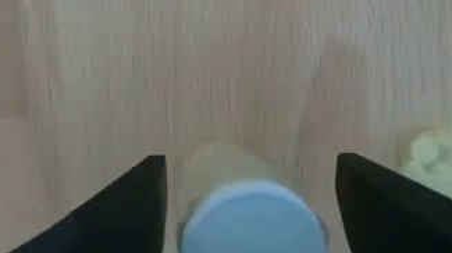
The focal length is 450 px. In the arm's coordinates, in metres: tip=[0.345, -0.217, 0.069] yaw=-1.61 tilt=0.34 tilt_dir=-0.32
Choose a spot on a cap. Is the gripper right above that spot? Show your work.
Cap: at (255, 238)
Going straight down, the gripper lands at: (248, 179)
Offset right in the image ≈ -0.004 m
Offset up in the image ≈ -0.005 m
Image right, in the arm's axes = (cos(yaw), sin(yaw)) = (cos(-1.61), sin(-1.61)) = (-0.039, -0.999)
Image up, in the arm's axes = (-sin(yaw), cos(yaw)) = (0.999, -0.039)
Move = offset right × image right + offset up × image up = -0.004 × (-0.039, -0.999) + (-0.005) × (0.999, -0.039) = (-0.005, 0.004) m
Goal = tip + move = (0.345, -0.217) + (-0.005, 0.004) = (0.340, -0.213) m
Length of the move = √((-0.005)² + 0.004²) = 0.006 m
Lined up (within 0.02 m)? 0.006 < 0.02, so yes
